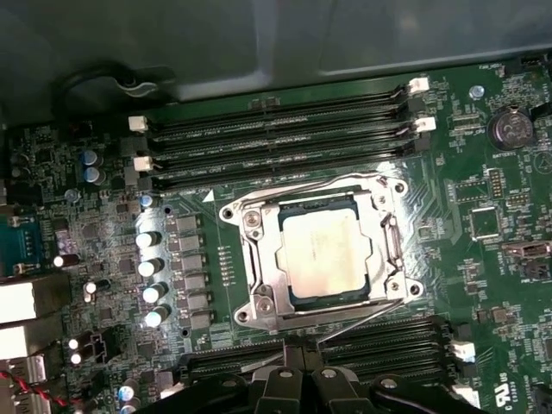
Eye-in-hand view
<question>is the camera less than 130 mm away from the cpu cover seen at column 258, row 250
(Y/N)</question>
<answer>N</answer>
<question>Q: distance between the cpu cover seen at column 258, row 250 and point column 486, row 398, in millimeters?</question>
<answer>149 mm</answer>
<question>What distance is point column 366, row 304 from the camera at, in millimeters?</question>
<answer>182 mm</answer>
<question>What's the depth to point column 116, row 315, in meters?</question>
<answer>0.182 m</answer>
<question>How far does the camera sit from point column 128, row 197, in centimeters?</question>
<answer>18.4 cm</answer>
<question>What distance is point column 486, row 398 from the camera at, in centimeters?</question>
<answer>18.5 cm</answer>
